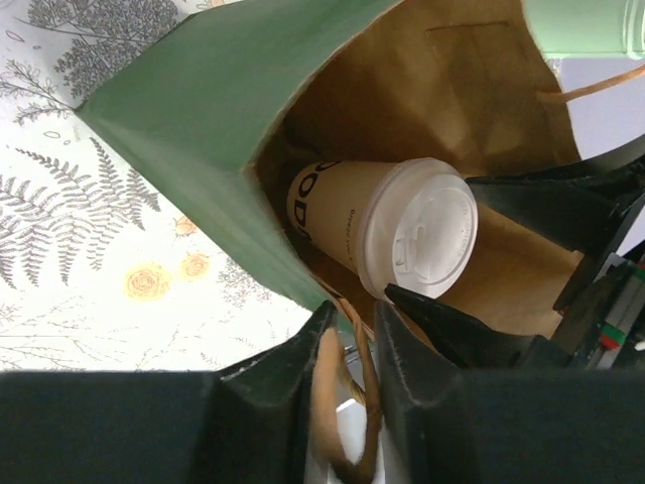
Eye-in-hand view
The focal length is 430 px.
How much farther forward along the tool axis is the cup at (384, 214) than the fingertips?
approximately 8.2 cm
How much farther forward along the tool axis is the paper bag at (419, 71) than the fingertips?
approximately 13.4 cm
distance left right from fingers to the cup at (384, 214)?
right: 1.3 cm
How far does the paper bag sit to either side of the jaws?
right: 3.1 cm
